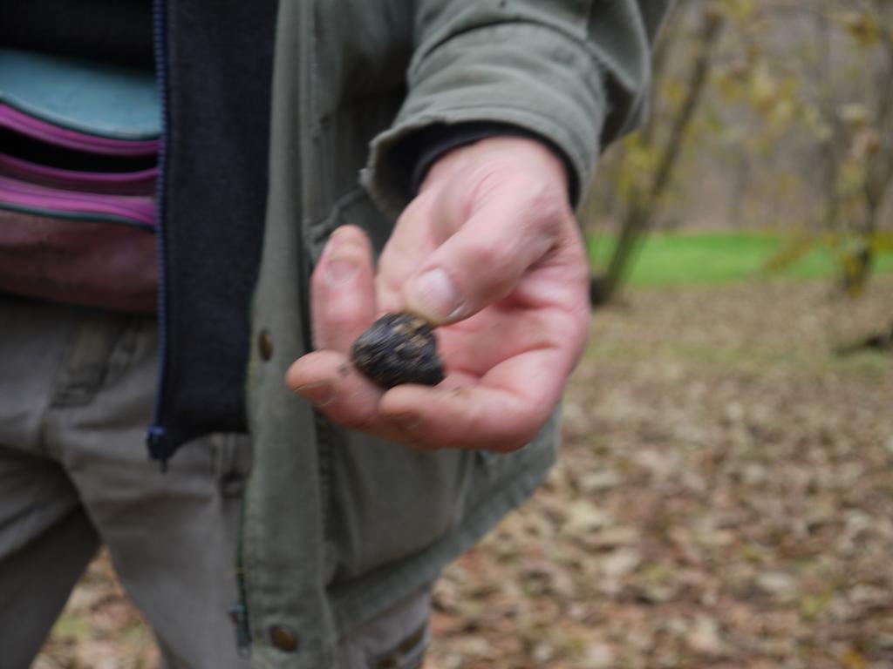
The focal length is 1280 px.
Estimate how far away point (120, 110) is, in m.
0.59
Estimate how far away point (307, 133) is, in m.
0.54
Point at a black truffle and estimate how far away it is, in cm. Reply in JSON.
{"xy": [398, 351], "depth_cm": 48.2}
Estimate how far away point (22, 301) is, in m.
0.62
